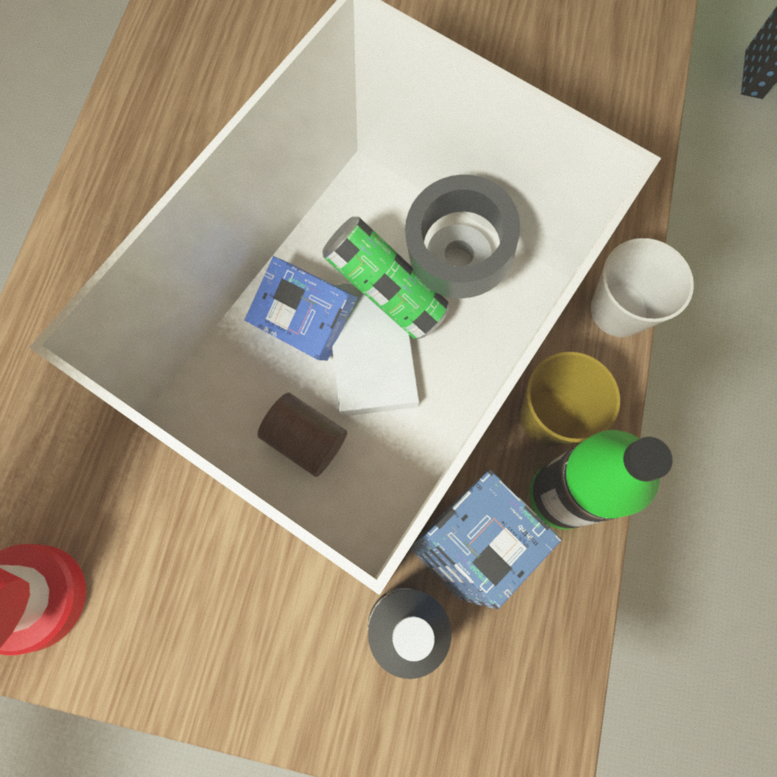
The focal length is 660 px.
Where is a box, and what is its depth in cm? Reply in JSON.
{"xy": [373, 361], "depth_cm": 67.5}
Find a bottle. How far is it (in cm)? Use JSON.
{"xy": [600, 479], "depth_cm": 50.0}
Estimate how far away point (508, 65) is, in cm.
81.4
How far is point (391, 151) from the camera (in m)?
0.732
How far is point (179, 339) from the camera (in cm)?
65.0
